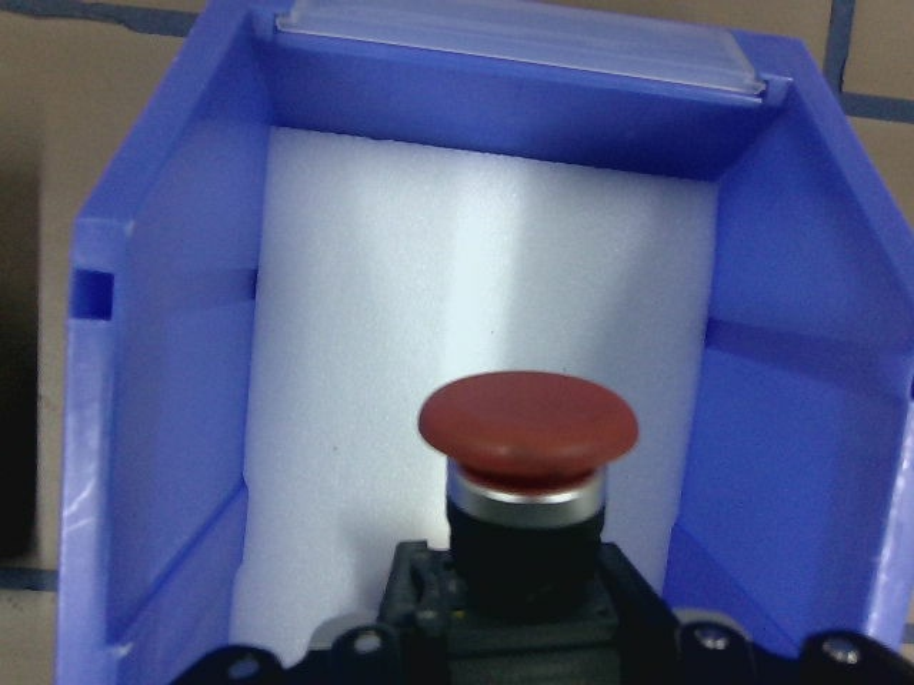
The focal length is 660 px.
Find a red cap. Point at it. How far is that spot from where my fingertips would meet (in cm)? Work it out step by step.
Where the fingertips would meet: at (508, 581), depth ≈ 16.0 cm
Red cap: at (524, 431), depth ≈ 12.7 cm
Forward = object depth - fingertip depth = 12.7 - 16.0 = -3.3 cm
Right of the fingertips ≈ 0.1 cm
Down from the fingertips ≈ -4.1 cm
Straight-line distance = √(forward² + right² + down²) = √((-3.3)² + 0.1² + (-4.1)²) = 5.3 cm
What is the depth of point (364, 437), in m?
0.26
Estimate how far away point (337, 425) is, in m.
0.26
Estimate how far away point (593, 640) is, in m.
0.12
